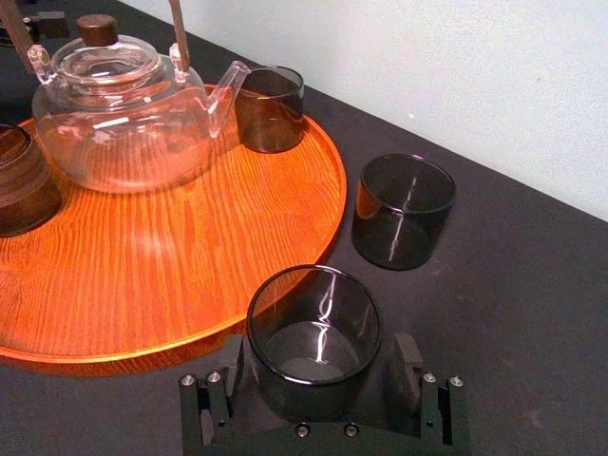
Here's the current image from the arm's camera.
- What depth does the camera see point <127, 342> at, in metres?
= 0.224
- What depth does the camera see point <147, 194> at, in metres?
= 0.319
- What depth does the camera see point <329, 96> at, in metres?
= 0.468
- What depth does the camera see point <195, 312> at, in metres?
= 0.240
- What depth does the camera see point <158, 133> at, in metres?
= 0.291
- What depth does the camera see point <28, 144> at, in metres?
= 0.265
